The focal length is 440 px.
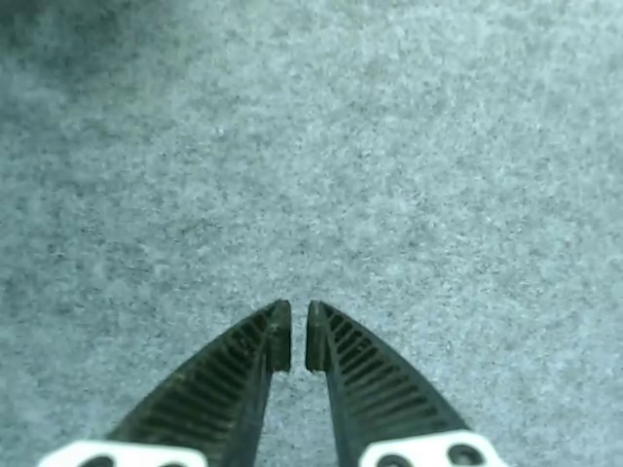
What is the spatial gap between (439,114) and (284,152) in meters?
0.062

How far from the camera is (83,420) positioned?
0.146 metres

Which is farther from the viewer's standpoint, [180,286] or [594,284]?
[594,284]

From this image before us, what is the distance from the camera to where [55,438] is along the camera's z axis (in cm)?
14.4

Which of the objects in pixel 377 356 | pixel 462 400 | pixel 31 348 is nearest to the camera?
pixel 377 356

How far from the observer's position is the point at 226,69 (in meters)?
0.158

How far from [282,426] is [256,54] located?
5.26 inches

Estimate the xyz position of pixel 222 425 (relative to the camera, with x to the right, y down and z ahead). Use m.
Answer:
(-0.018, 0.035, 0.080)

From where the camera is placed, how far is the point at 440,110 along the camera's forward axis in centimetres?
16.9

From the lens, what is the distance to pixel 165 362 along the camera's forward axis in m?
0.151

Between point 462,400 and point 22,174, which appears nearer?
point 22,174

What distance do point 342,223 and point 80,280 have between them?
91 mm

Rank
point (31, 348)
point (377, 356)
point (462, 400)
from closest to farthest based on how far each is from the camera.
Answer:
point (377, 356)
point (31, 348)
point (462, 400)

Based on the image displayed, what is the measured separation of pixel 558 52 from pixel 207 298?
0.168 metres

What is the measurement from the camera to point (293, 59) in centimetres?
16.1

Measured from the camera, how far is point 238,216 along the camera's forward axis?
156 millimetres

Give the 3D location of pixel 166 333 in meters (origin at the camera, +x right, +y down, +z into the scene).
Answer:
(-0.053, 0.034, 0.151)

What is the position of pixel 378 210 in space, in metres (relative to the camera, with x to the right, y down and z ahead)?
(0.021, -0.009, 0.164)

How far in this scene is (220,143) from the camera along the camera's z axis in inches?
6.15

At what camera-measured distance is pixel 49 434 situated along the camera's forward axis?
0.144 m

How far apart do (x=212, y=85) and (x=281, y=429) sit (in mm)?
125

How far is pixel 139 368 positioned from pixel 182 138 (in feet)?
0.263
